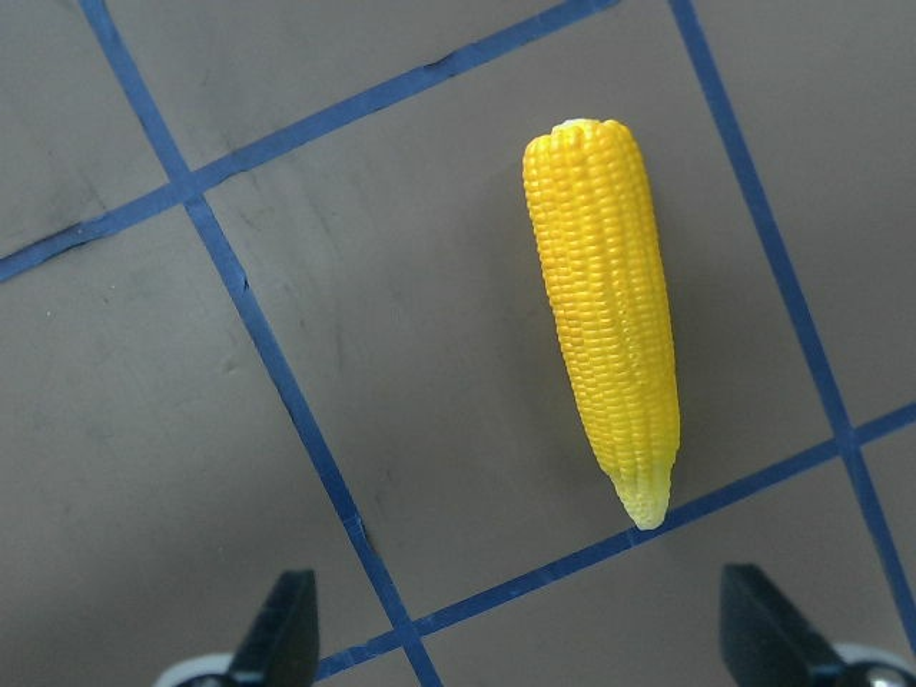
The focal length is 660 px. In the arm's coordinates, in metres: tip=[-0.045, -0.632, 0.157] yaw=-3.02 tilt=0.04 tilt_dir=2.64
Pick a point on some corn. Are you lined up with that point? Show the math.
Corn: pixel (587, 182)
Spot straight below the gripper: (475, 421)
Gap right in the image ≈ 0.043 m
Gap up in the image ≈ 0.108 m
Image right, in the arm's axes = (cos(yaw), sin(yaw)) = (cos(-3.02), sin(-3.02)) = (-0.993, -0.121)
Image up, in the arm's axes = (-sin(yaw), cos(yaw)) = (0.121, -0.993)
Move = gap right · image right + gap up · image up = 0.043 · (-0.993, -0.121) + 0.108 · (0.121, -0.993) = (-0.030, -0.112) m
Target = tip + move = (-0.045, -0.632) + (-0.030, -0.112) = (-0.075, -0.744) m
Length of the move = √((-0.030)² + (-0.112)²) = 0.116 m
Lined up (within 0.02 m)? 0.116 ≥ 0.02, so no
